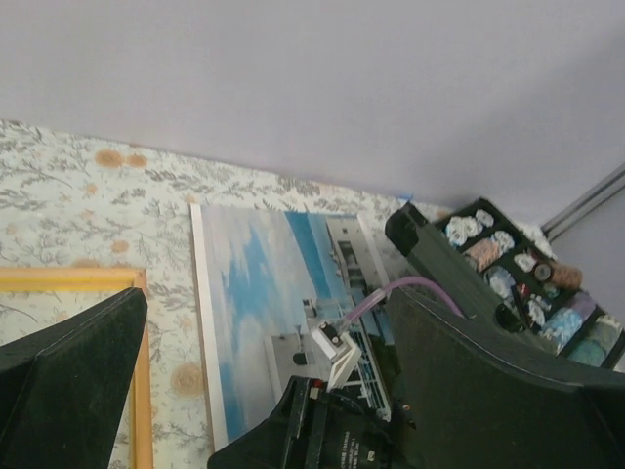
Input: I'm checking: pixel (x=595, y=138) further than 0.3 m from the camera? Write 1 for yes and 0 for no.
Output: 1
Input: What depth does the camera see pixel (x=62, y=411) at? Round it. Reply in plain English.
Output: The photo places pixel (x=62, y=411) at a depth of 0.08 m.
Input: Pixel (x=366, y=149) — depth? Round it. Reply in plain English.
Output: From the lens, pixel (x=366, y=149) is about 0.72 m away.
Input: Pixel (x=374, y=232) is how far from the camera? Round it. Reply in plain English.
Output: Pixel (x=374, y=232) has a depth from the camera of 0.73 m.
Input: Could you estimate how far pixel (x=609, y=362) is from the camera? Round it. Reply in plain English.
Output: The range from the camera to pixel (x=609, y=362) is 0.66 m.
Input: depth from camera for pixel (x=136, y=246)
Round it. Reply in plain English.
Output: As far as I can tell, pixel (x=136, y=246) is 0.53 m from the camera.
Input: Compute the depth of pixel (x=590, y=278) in camera coordinates. Round it. Reply in plain English.
Output: Pixel (x=590, y=278) lies at roughly 0.89 m from the camera.
Input: Any idea how far pixel (x=595, y=138) is from pixel (x=374, y=232)? Round it. Reply in plain English.
Output: Measured in 3D, the distance from pixel (x=595, y=138) to pixel (x=374, y=232) is 0.42 m.
